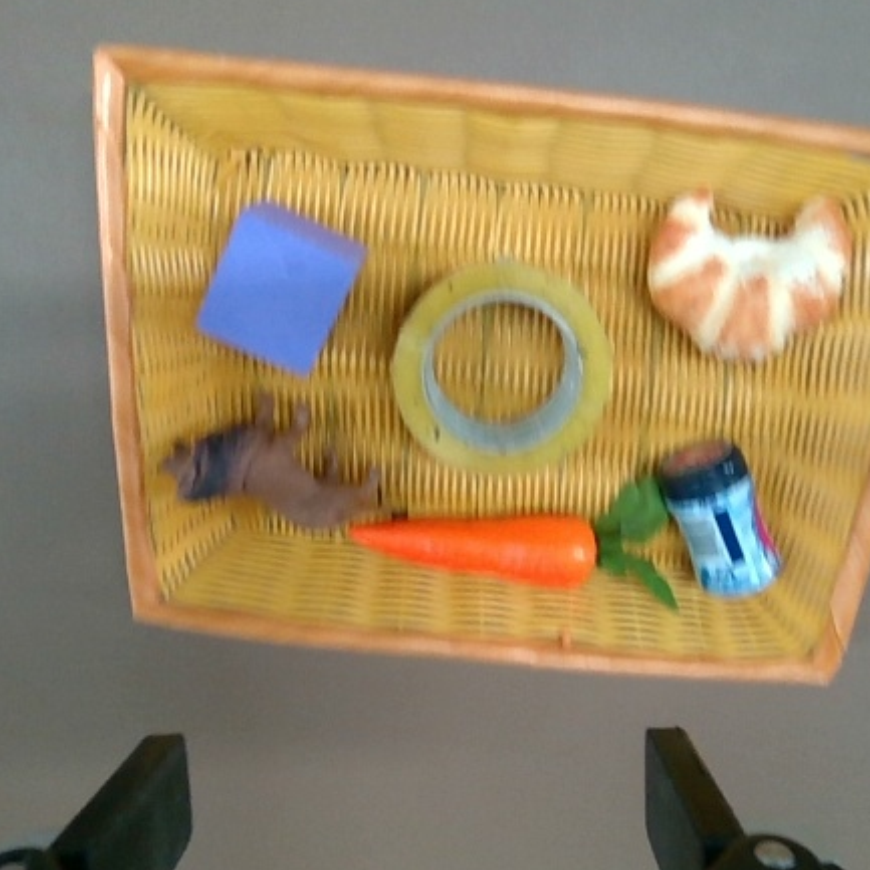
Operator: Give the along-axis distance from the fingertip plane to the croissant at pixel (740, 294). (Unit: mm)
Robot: 236 millimeters
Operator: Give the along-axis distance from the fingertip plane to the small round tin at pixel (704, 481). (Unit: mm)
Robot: 259 millimeters
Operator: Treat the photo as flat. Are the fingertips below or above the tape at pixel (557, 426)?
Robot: below
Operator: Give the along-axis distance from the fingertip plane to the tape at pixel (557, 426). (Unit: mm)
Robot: 250 millimeters
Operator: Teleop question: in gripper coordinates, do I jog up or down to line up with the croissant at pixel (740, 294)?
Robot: up
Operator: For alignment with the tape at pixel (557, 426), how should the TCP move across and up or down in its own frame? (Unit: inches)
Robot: right by 2.3 inches and up by 1.9 inches
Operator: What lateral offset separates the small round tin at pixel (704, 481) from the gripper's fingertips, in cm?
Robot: right by 14.0 centimeters
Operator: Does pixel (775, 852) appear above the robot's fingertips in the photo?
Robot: no
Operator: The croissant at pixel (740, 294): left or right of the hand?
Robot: right
